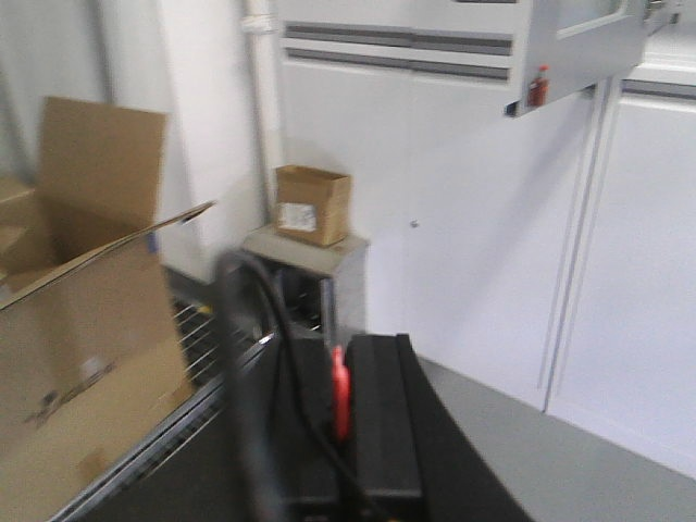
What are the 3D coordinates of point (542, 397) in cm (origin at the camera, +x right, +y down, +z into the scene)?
(53.6, 41.9, 141.6)

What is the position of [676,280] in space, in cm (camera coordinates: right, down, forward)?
(68.0, 8.5, 108.6)

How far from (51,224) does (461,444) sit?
4.463ft

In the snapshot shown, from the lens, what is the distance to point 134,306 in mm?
1034

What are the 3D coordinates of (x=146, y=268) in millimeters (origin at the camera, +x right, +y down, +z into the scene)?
(-368, 59, 1037)

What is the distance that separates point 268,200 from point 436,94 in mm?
820

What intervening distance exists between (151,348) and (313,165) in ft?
2.379

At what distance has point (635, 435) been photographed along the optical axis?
4.234 feet

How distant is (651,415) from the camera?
1244 millimetres

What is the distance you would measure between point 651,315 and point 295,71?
1054 millimetres

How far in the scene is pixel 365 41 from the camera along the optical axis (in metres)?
1.304

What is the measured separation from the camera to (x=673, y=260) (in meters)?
1.074

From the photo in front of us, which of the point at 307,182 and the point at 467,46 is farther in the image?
the point at 307,182

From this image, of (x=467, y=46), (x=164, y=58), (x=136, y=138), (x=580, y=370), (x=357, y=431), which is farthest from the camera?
(x=164, y=58)

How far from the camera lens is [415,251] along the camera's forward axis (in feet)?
4.845

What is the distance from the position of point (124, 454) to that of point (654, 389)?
3.782 feet

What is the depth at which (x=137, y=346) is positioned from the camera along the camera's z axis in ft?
3.497

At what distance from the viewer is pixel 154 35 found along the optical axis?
1.436 metres

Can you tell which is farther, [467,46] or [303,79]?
[303,79]

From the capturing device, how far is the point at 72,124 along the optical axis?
3.814ft

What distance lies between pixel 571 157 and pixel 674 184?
19.1 centimetres

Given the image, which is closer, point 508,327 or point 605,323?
point 605,323

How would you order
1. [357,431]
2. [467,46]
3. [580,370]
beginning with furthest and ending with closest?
[580,370] → [467,46] → [357,431]
